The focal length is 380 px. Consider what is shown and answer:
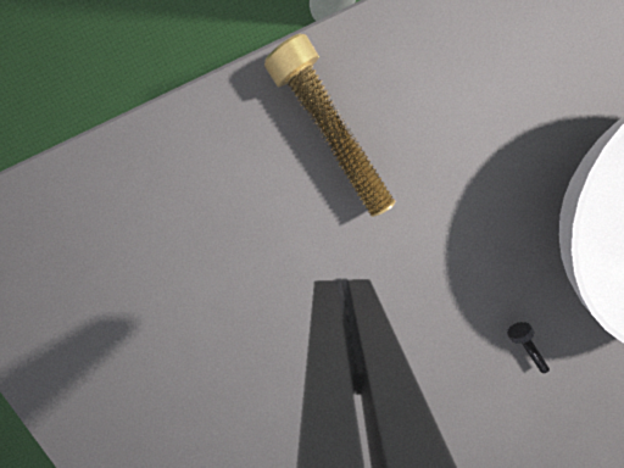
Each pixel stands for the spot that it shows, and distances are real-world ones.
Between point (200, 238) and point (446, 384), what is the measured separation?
179mm

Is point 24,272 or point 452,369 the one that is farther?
point 452,369

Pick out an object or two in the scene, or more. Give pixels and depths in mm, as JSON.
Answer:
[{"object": "bolt", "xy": [312, 95], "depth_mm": 183}]

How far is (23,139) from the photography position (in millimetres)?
816

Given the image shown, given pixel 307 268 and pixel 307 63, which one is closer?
pixel 307 63

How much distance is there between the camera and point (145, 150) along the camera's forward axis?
0.200m

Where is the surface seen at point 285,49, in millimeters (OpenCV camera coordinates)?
(-12, -84, 172)

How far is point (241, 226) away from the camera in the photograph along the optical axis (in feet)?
0.694

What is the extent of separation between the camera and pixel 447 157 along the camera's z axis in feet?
0.694

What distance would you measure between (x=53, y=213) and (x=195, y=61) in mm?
711

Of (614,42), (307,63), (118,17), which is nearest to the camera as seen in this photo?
(307,63)

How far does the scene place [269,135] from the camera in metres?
0.203

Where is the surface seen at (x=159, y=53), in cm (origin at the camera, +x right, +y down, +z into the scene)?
(-32.5, -38.5, 79.9)

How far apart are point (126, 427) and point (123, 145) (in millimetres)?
170

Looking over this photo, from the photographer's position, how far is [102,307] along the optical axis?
0.708 ft

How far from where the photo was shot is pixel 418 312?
0.230 metres

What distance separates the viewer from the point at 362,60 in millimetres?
198

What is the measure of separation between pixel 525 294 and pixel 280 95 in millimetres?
188
